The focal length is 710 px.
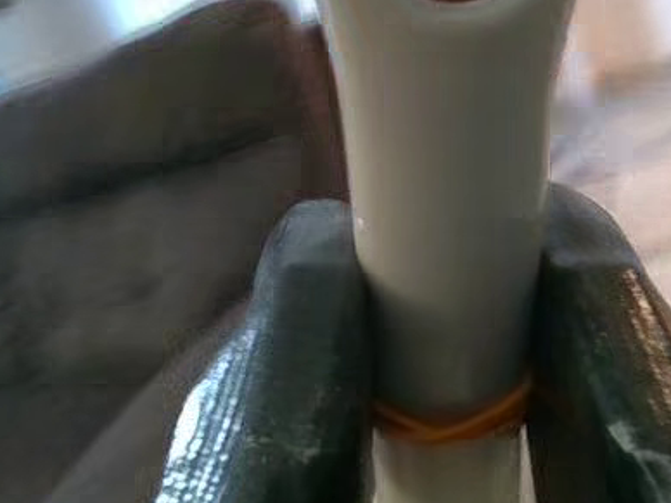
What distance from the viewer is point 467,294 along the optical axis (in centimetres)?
7.3

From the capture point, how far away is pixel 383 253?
7.3 centimetres

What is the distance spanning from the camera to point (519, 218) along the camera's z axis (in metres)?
0.070

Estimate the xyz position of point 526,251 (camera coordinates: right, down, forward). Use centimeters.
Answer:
(2.0, 0.0, 7.2)

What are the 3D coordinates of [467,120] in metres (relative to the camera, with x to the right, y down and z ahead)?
(0.012, -0.012, 0.062)

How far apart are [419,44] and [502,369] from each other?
0.128 feet

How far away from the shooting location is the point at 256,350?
64 mm

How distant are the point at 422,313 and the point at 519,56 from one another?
29mm

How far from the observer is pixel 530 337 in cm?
7.8

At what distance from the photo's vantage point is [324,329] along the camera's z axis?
0.214ft

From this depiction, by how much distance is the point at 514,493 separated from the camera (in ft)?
0.318

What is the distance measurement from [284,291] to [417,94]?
0.023 metres

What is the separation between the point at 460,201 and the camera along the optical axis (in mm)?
67

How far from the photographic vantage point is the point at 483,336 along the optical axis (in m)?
0.076

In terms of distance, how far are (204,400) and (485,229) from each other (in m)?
0.030

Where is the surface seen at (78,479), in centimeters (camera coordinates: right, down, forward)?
(-28.5, 25.2, 83.2)
